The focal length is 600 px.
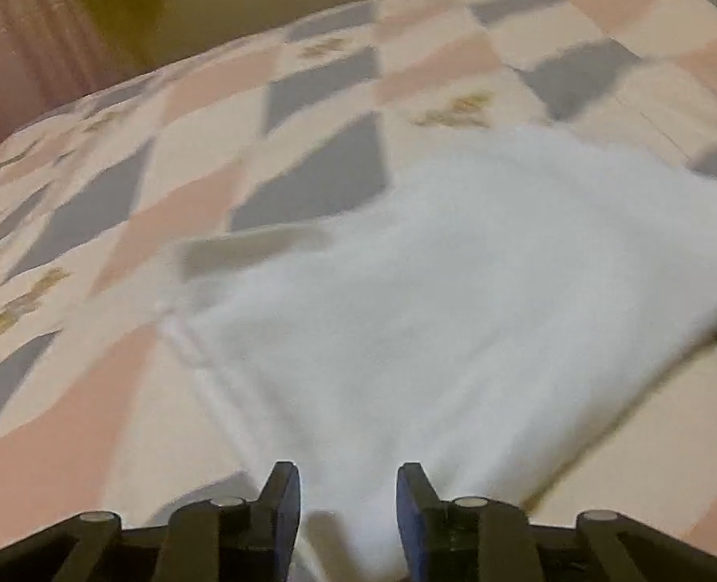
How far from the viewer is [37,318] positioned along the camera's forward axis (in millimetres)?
389

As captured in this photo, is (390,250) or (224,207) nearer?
(390,250)

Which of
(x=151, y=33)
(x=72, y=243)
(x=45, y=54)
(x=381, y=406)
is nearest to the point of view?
(x=381, y=406)

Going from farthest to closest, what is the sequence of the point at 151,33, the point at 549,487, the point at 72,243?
the point at 151,33, the point at 72,243, the point at 549,487

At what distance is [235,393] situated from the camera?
200 mm

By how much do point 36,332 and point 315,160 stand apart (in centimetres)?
23.6

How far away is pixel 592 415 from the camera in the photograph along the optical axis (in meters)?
0.172

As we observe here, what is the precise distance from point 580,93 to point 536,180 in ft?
0.576

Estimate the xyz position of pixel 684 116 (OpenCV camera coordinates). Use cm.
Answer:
(20.0, -11.0, 31.4)

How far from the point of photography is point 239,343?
0.219 meters

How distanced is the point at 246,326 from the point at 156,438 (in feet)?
0.183

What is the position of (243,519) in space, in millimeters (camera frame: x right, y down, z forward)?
(-20, 40, 98)

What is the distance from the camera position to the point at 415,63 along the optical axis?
57.4 centimetres

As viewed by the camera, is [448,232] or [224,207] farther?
[224,207]

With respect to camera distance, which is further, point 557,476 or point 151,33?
point 151,33

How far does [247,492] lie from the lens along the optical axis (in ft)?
0.559

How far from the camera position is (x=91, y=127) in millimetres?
1002

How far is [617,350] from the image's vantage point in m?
0.186

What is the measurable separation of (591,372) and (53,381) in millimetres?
269

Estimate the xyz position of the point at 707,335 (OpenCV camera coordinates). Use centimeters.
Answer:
(12.3, 1.4, 18.3)

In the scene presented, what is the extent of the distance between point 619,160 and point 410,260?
121 millimetres

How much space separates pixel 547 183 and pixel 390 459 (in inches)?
6.40

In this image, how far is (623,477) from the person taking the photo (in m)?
0.155
